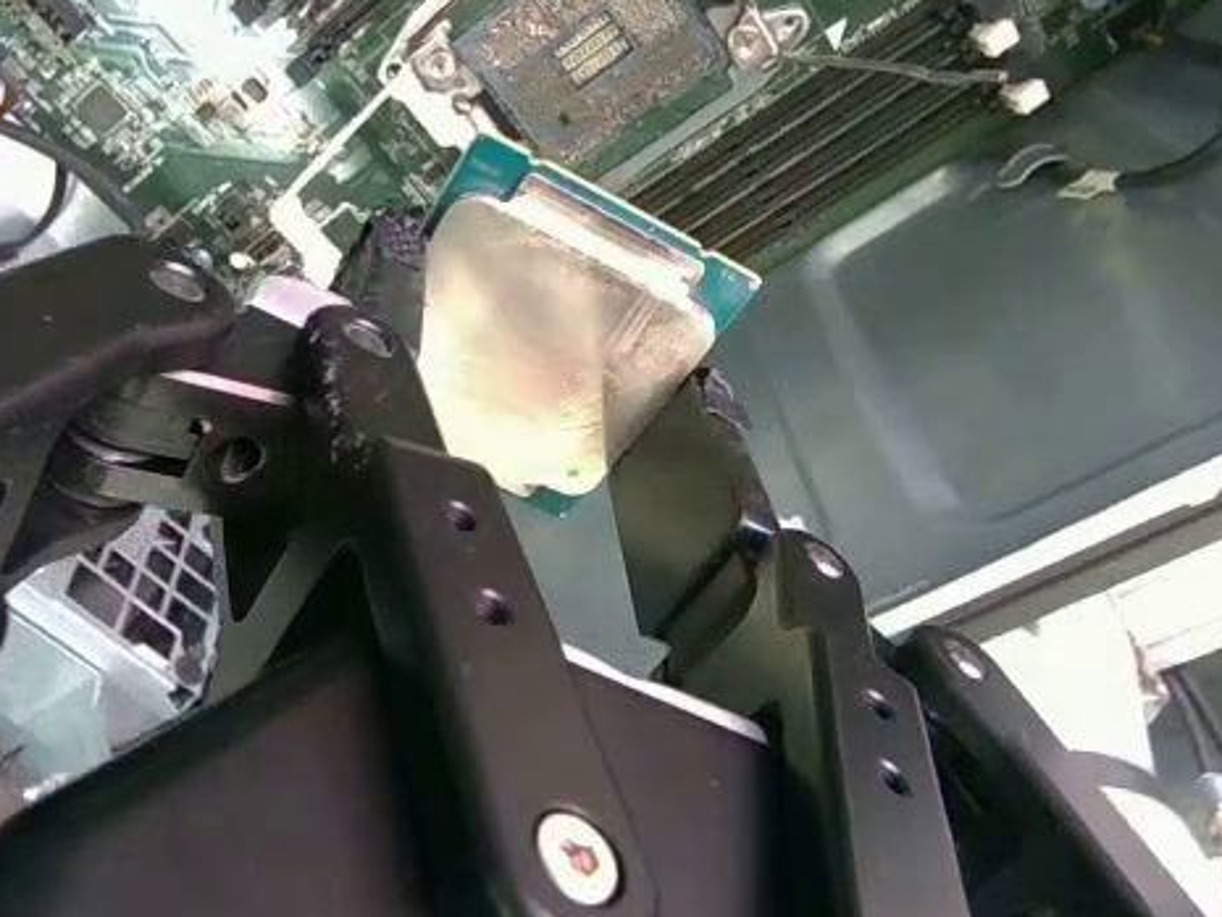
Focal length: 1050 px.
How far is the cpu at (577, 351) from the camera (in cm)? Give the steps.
Real size ≈ 4.1 cm
Edge pixels: (423, 265), (666, 401)
Apparent size = √((666 − 423)² + (401 − 265)²) = 278 px
Depth = focal length × real size ÷ apparent size = 1050 × 4.1 ÷ 278 = 15.5 cm
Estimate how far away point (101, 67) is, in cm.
29.3
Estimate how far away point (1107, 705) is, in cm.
37.5
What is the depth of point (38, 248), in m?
0.341
